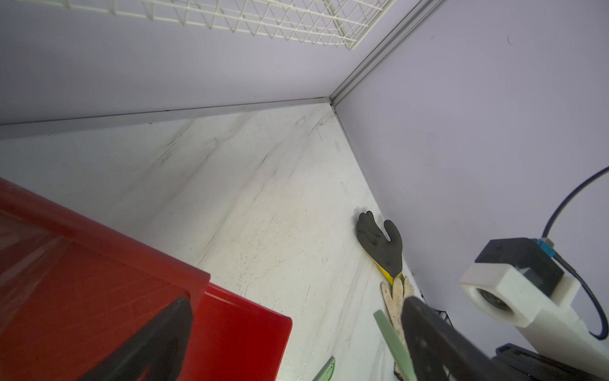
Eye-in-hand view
Find the depth of the point at (520, 67). (Unit: metres) No need to be exact. Answer in a sentence. -> From where the picture was taken, the point at (520, 67) is about 0.41 metres away.
Find the depth of the point at (100, 144). (Unit: metres) No need to be exact. Answer in a sentence. -> From where the picture was taken, the point at (100, 144) is about 0.33 metres away.
Find the depth of the point at (336, 140). (Unit: metres) No need to be exact. Answer in a sentence. -> From where the picture was taken, the point at (336, 140) is about 0.64 metres away.
